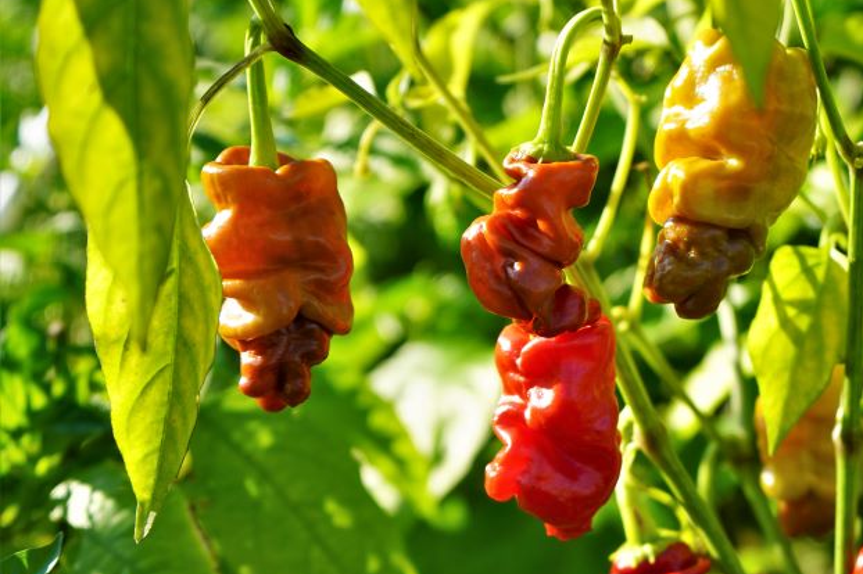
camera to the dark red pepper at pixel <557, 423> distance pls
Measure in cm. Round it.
53 cm

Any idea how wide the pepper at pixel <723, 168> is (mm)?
37 mm

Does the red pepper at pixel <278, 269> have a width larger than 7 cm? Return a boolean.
False

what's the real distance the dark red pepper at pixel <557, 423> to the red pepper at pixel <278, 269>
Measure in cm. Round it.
8 cm

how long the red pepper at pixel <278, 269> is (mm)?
65 mm

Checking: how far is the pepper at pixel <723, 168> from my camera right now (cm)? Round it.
52 cm

